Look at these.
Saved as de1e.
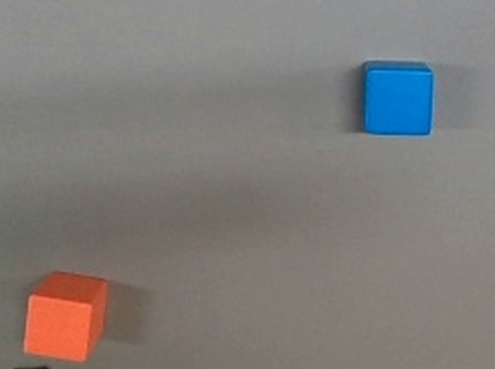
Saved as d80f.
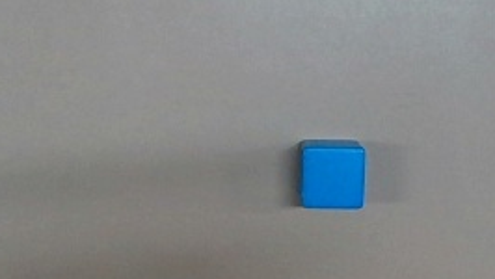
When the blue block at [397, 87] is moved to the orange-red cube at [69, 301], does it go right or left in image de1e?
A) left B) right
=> A
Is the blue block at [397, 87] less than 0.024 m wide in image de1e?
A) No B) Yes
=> A
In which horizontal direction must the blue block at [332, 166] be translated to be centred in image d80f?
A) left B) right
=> A
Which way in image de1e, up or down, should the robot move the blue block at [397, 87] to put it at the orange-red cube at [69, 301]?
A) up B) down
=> B
